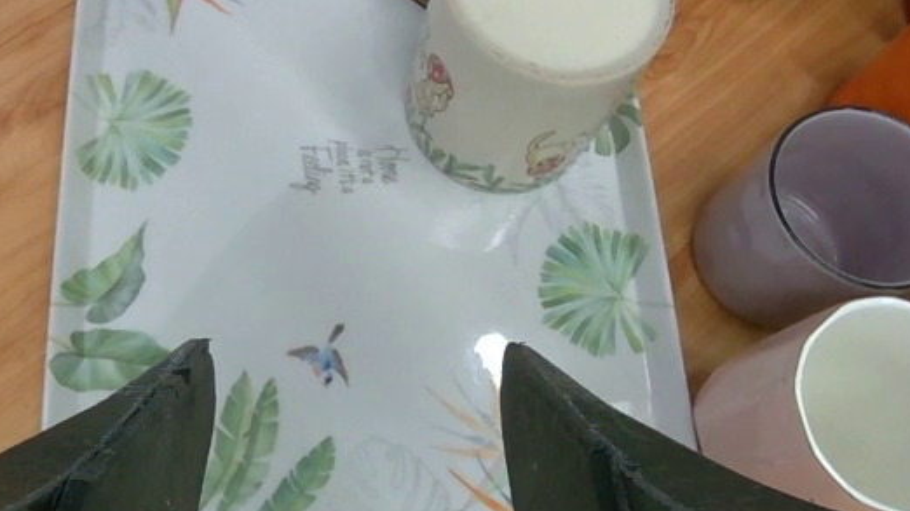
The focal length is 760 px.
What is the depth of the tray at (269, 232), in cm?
39.3
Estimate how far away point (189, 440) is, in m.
0.124
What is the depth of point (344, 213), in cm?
39.8
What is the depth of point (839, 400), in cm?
32.3
